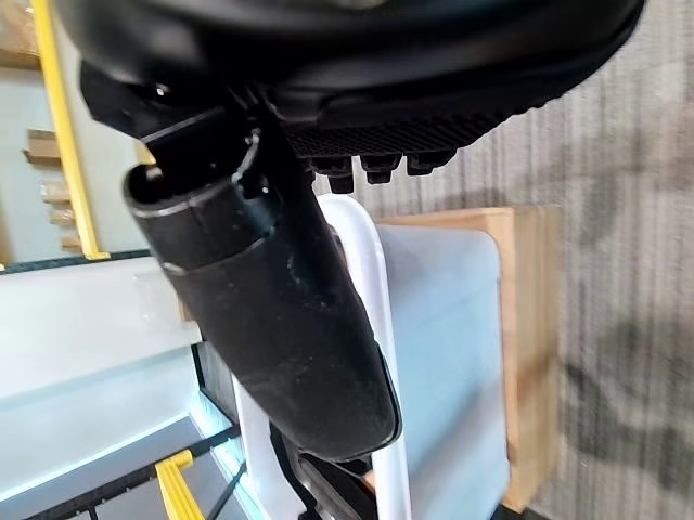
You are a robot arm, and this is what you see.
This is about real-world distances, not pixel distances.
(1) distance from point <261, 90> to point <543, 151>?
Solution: 64.2 centimeters.
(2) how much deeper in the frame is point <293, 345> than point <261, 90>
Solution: 2.1 centimeters.
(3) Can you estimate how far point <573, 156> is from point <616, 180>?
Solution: 7.3 centimeters.
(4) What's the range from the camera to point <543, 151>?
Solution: 56.1 centimeters.
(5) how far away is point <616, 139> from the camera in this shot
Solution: 48.7 centimeters.
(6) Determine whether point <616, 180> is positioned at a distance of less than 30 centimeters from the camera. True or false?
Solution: False.
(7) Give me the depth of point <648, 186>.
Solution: 46.8 centimeters.
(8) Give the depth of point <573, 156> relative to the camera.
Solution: 53.2 centimeters.
